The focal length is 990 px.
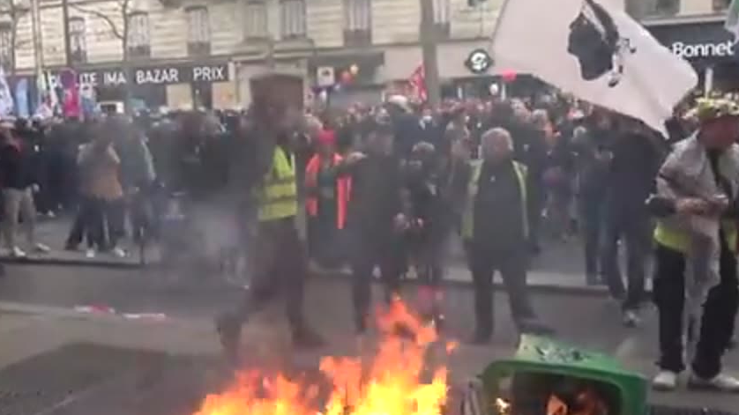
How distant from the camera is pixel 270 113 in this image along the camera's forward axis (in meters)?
7.60

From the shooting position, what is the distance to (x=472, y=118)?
598 inches

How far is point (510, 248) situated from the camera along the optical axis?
761 cm

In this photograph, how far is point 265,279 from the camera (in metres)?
7.22

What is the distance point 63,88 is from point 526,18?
65.1 ft

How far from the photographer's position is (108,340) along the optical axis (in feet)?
25.5

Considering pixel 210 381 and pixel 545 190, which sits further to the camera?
pixel 545 190

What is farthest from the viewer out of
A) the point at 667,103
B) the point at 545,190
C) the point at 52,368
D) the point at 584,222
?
the point at 545,190

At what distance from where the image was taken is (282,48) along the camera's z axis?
31.3m

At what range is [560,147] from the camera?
12.5 m

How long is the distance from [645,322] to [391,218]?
2249 mm

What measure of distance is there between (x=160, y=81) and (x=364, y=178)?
1105 inches

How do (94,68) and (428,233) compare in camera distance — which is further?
(94,68)

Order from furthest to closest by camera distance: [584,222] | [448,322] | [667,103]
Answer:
1. [584,222]
2. [448,322]
3. [667,103]

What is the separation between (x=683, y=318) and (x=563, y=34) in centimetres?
214

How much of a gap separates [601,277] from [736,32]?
9828 millimetres

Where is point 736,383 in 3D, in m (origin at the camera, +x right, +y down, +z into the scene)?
(2.22, 1.07, 6.14)

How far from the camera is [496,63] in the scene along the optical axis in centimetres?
613

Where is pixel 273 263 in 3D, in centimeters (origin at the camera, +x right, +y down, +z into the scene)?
(-71, 41, 735)

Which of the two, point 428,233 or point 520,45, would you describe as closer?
point 520,45

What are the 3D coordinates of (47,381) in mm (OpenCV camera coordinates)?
(-2217, 1195, 6666)

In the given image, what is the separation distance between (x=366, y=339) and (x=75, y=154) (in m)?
9.15

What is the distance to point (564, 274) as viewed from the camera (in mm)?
10348
